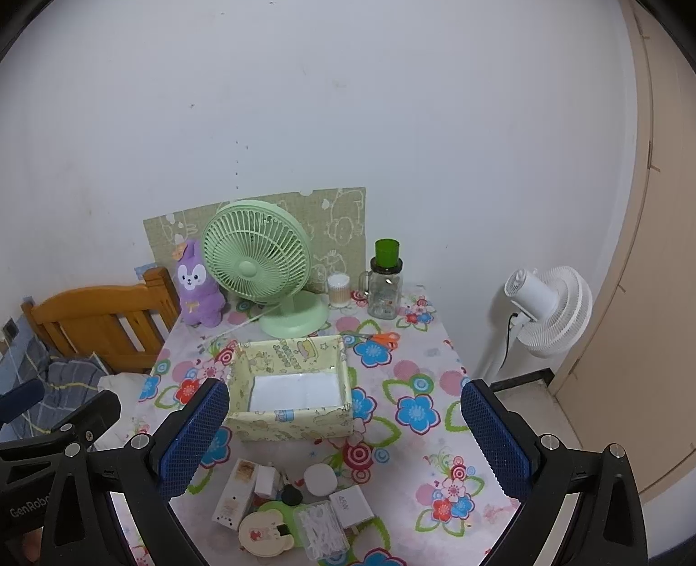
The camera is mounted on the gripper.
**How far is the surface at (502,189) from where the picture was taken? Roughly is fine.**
0.66 m

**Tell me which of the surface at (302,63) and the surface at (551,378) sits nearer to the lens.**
the surface at (302,63)

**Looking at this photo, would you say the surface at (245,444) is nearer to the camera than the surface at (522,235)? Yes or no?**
yes

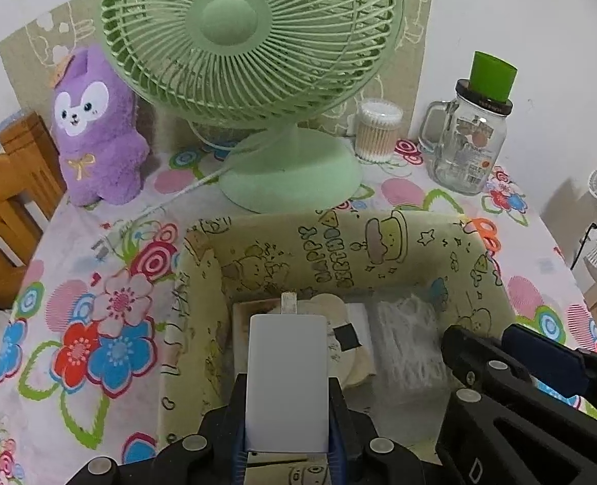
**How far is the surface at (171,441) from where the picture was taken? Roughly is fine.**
0.11 m

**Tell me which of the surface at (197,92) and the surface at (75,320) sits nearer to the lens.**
the surface at (197,92)

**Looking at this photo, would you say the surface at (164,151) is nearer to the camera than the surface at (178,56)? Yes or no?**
no

